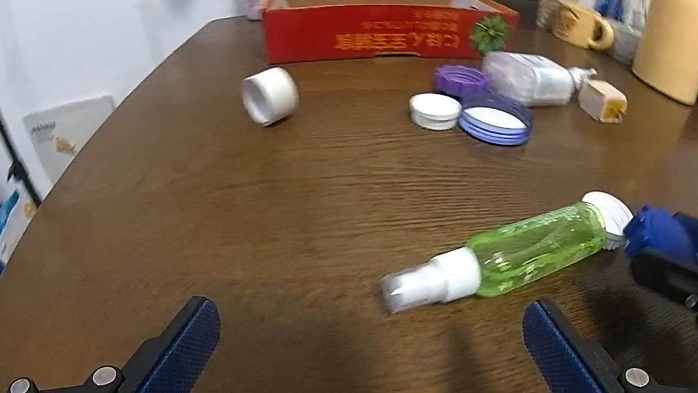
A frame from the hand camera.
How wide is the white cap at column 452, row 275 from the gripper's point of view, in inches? 0.7 in
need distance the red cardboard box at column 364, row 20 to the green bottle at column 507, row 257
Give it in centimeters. 32.5 cm
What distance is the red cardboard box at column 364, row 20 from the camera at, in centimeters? 37.8 cm
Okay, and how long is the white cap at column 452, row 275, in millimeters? 45 mm
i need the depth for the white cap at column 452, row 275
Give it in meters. 0.152 m
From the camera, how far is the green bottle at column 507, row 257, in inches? 6.1 in
